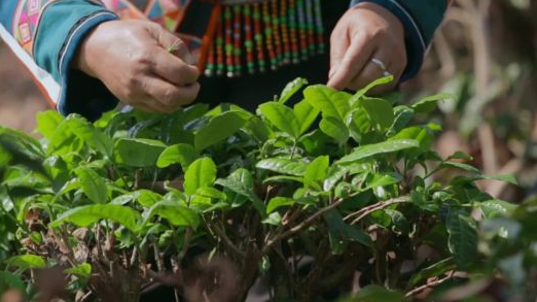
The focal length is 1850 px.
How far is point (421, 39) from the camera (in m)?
2.19
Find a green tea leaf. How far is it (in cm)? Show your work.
Position in the image: (99, 214)
Edge pixels: (50, 223), (139, 215)
Apparent size = √((139 − 50)² + (223 − 215)²) = 89 px
Physical size ≈ 8.5 cm
Distance from the camera = focal length × physical size ÷ apparent size = 1850 × 8.5 ÷ 89 = 176.7 cm
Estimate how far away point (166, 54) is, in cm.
198.1
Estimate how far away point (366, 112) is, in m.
1.88
